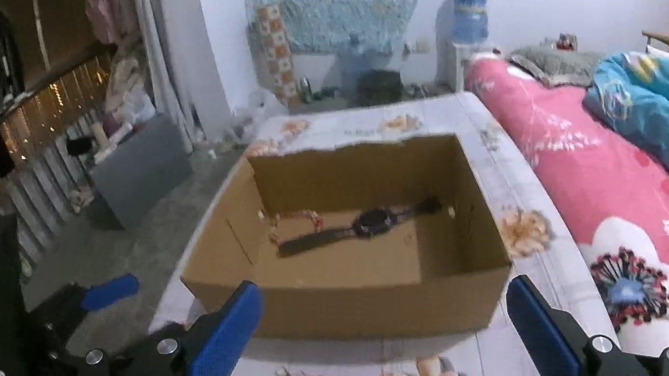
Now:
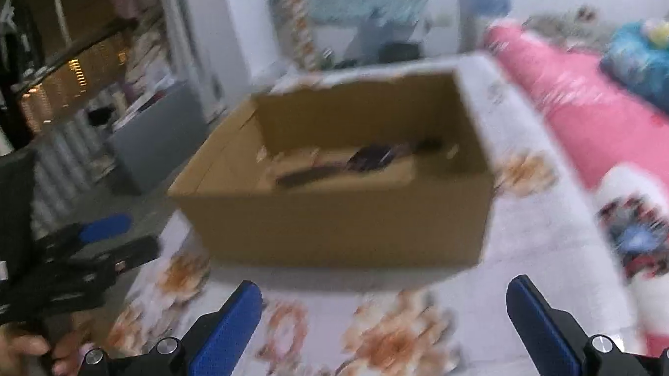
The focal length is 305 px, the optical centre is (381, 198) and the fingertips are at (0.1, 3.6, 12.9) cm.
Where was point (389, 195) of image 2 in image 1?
[405, 289]
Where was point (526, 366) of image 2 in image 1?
out of view
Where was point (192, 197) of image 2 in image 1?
[203, 284]
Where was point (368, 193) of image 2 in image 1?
[385, 289]
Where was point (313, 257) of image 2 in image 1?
[333, 334]
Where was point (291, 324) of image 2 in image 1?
out of view
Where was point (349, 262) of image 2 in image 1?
[369, 336]
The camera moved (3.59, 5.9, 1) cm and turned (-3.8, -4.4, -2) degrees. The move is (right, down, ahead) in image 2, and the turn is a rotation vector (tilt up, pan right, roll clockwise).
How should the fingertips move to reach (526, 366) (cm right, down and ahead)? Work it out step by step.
Same point in image 1: out of view, so can't triangulate
Estimated depth ≈ 19.3 cm
Right of the camera ≈ 11.4 cm
Down from the camera ≈ 13.2 cm
From the fingertips = (right, down, depth) - fingertips = (11.4, 13.2, 19.3) - (0.1, 3.6, 12.9) = (11.3, 9.6, 6.4) cm
If I closed now, would that point be between the fingertips? no
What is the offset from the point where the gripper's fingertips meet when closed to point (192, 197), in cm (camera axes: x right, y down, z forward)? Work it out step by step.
Same point in image 1: (203, 284)
Lens distortion: too large to triangulate
Estimated depth ≈ 24.0 cm
Right of the camera ≈ -17.3 cm
Down from the camera ≈ -0.1 cm
From the fingertips = (right, down, depth) - fingertips = (-17.3, -0.1, 24.0) - (0.1, 3.6, 12.9) = (-17.4, -3.7, 11.1) cm
If I closed now, would that point be between the fingertips? no
